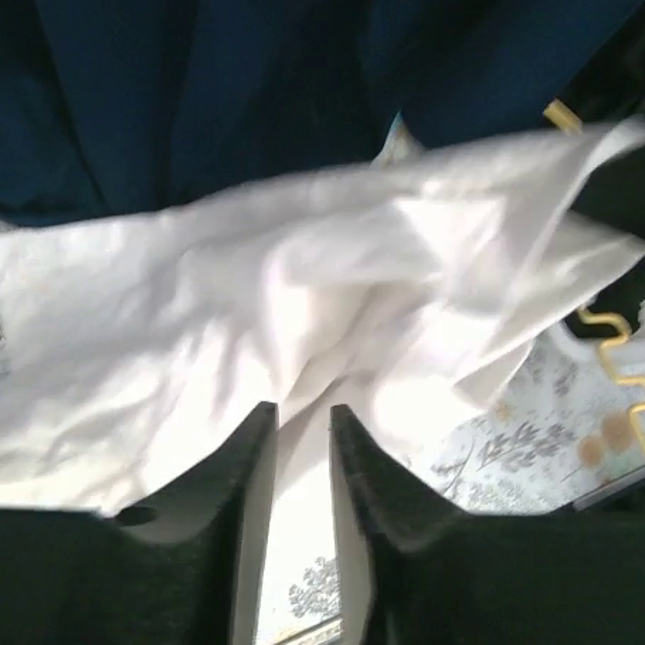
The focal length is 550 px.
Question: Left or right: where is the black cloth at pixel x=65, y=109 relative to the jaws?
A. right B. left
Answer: B

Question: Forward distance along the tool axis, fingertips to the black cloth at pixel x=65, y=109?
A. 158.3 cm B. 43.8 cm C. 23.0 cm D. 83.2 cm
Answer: C

